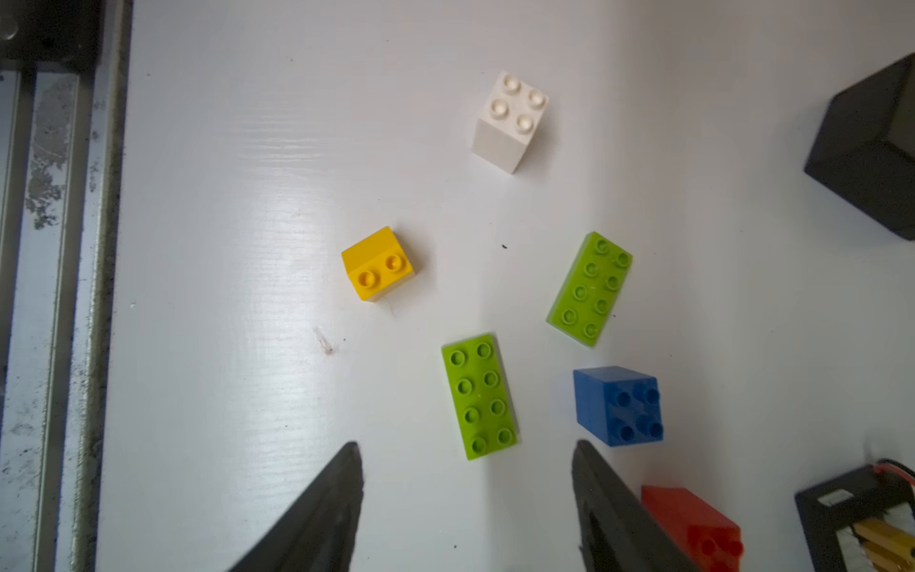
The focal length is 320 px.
1. Measuring each object's horizontal distance from the right edge of the image, which is farther, the blue brick at (617, 396) or the yellow brick at (379, 269)?
the yellow brick
2. If the blue brick at (617, 396) slid steadily leftward across the picture while the lime base brick at (472, 356) stayed put, would their side-to-side gap shrink at first?
yes
3. Rejecting the object shown higher in the frame, which of the lime base brick at (472, 356) or the yellow brick at (379, 269) would be chosen?
the lime base brick
